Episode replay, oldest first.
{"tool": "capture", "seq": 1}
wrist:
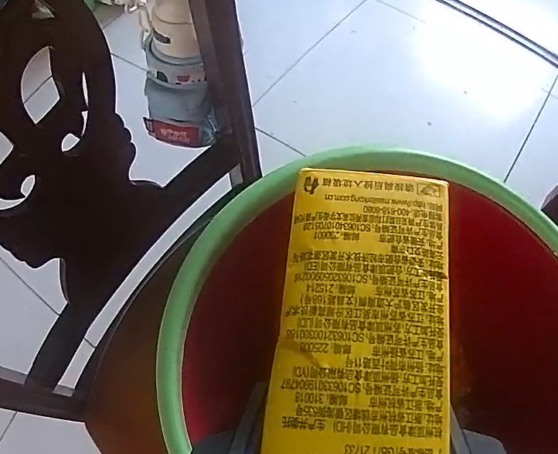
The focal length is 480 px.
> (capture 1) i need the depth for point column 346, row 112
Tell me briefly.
Its depth is about 1093 mm.
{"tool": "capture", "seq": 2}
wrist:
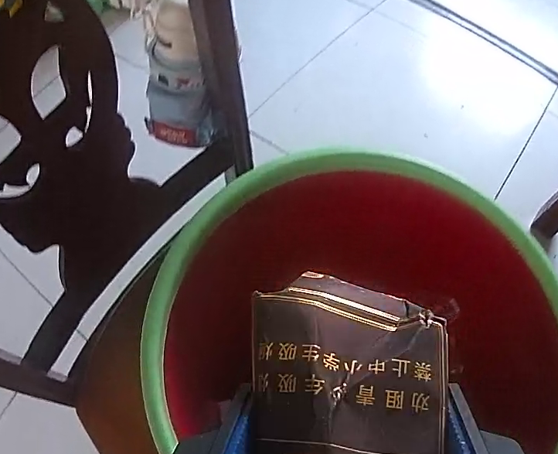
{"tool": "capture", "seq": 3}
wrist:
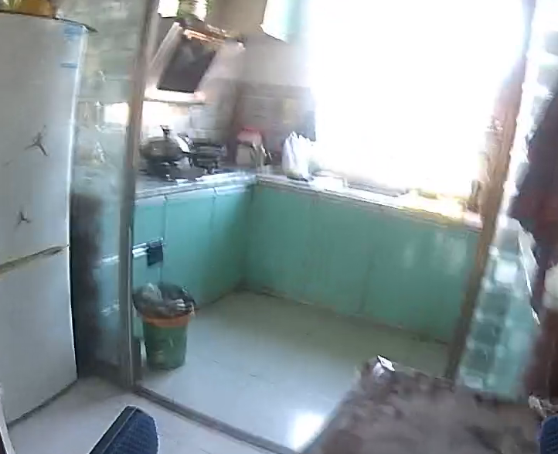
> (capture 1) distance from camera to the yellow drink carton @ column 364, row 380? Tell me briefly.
Looks like 86 mm.
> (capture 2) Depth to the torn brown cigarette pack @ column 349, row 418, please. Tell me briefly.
Estimated at 94 mm.
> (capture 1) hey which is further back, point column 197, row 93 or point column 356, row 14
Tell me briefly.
Point column 356, row 14 sits farther back.
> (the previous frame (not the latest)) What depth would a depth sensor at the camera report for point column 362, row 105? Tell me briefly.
Approximately 1142 mm.
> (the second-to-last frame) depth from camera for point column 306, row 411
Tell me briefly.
That's 95 mm.
